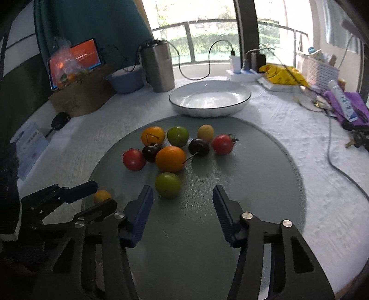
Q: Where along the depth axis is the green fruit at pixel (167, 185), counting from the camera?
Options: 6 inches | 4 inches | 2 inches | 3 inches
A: 6 inches
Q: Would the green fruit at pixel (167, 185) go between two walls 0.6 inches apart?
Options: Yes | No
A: No
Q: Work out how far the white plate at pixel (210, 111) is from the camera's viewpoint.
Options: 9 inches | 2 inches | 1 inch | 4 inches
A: 9 inches
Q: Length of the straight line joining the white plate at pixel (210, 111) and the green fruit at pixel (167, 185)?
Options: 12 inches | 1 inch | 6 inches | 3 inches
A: 6 inches
